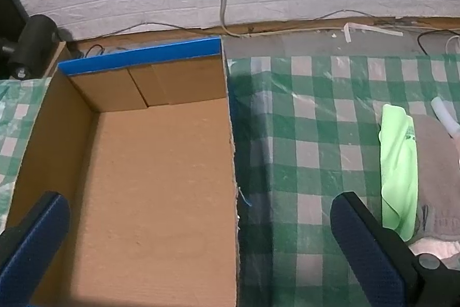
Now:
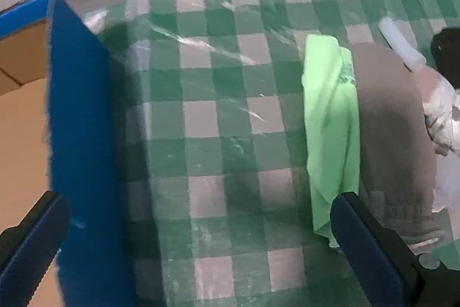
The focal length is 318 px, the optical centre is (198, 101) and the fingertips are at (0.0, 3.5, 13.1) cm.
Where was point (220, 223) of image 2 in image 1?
[317, 230]
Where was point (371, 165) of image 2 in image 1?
[424, 195]
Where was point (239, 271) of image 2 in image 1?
[327, 266]
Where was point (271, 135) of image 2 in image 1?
[355, 172]
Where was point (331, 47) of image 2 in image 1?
[401, 114]
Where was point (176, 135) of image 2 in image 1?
[290, 163]
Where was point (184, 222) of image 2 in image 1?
[293, 226]
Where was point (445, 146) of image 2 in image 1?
out of view
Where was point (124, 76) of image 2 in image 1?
[250, 115]
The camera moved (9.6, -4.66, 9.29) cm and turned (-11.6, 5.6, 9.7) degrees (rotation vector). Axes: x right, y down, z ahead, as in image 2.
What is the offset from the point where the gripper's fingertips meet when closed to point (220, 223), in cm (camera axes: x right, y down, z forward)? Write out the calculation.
Match in image 1: (317, 230)
Lens distortion: too large to triangulate
Depth by eye ≈ 24.7 cm
Right of the camera ≈ 1.8 cm
Down from the camera ≈ 10.0 cm
From the fingertips = (right, down, depth) − fingertips = (1.8, 10.0, 24.7) − (0.0, 3.5, 13.1) = (1.8, 6.5, 11.6) cm
Between the fingers? no
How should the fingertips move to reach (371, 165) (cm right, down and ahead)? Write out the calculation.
Match in image 1: (424, 195)
Lens distortion: too large to triangulate
Depth by eye ≈ 20.9 cm
Right of the camera ≈ 12.9 cm
Down from the camera ≈ 4.8 cm
From the fingertips = (right, down, depth) − fingertips = (12.9, 4.8, 20.9) − (0.0, 3.5, 13.1) = (12.9, 1.3, 7.8) cm
Between the fingers? no
